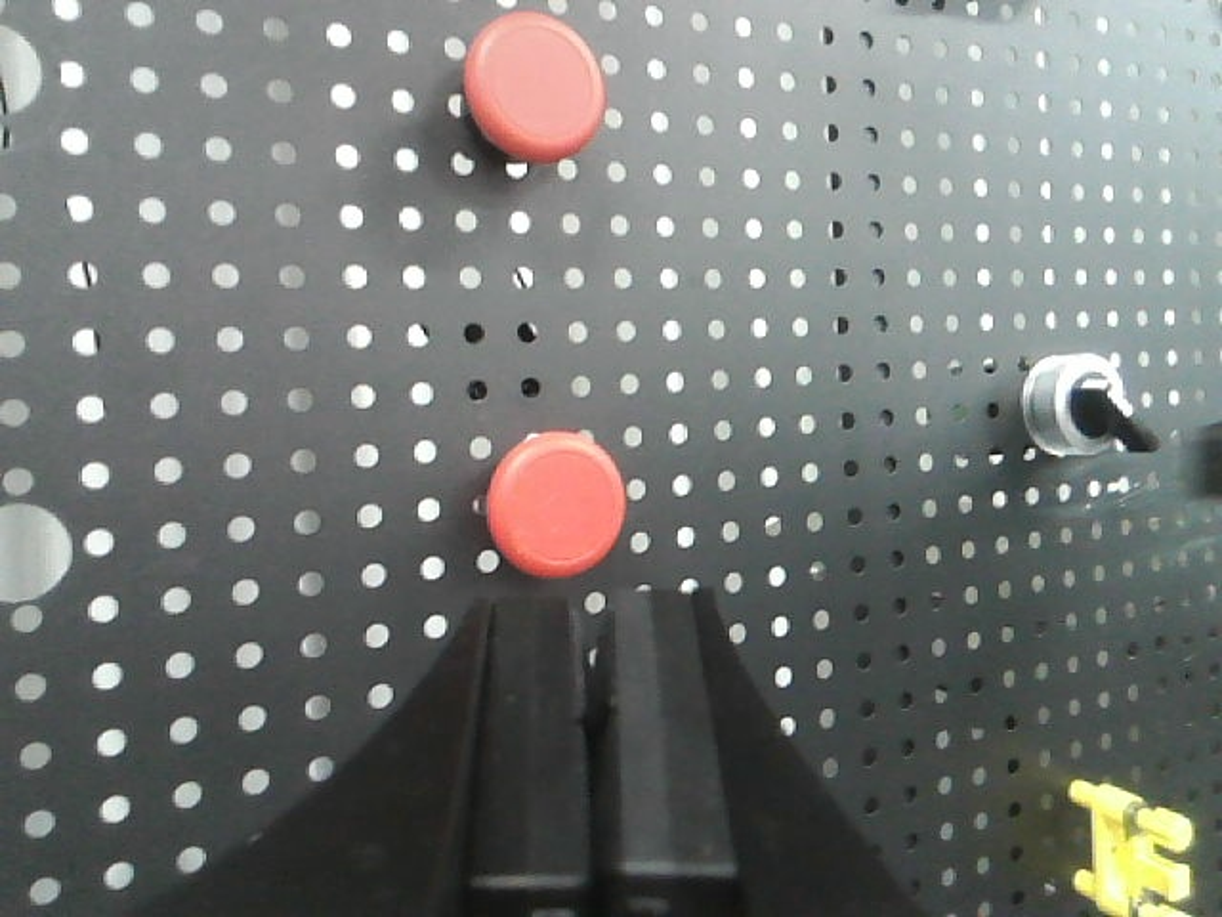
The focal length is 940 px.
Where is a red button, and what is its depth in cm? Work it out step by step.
Position in the image: (537, 94)
Opposite edges: (464, 86), (604, 86)
Apparent span = 604 − 464 = 140 px
True span ≈ 3.6 cm
Distance = focal length × true span / apparent span = 940 × 3.6 / 140 = 24.2 cm
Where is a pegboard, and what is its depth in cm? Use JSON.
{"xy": [291, 310], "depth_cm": 23.9}
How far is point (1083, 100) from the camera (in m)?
0.351
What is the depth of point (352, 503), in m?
0.245
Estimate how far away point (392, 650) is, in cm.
24.9
